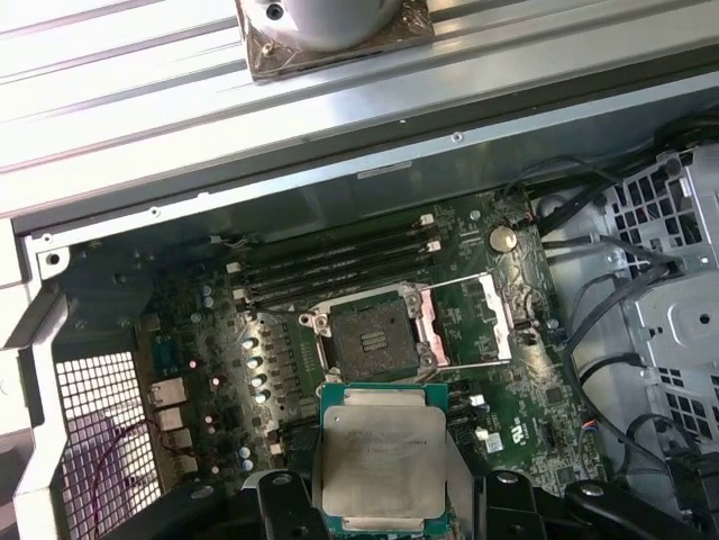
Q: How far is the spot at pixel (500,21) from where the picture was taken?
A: Around 377 millimeters.
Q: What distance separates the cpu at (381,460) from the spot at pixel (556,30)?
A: Approximately 379 millimeters.
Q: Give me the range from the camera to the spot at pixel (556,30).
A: Maybe 369 millimeters.
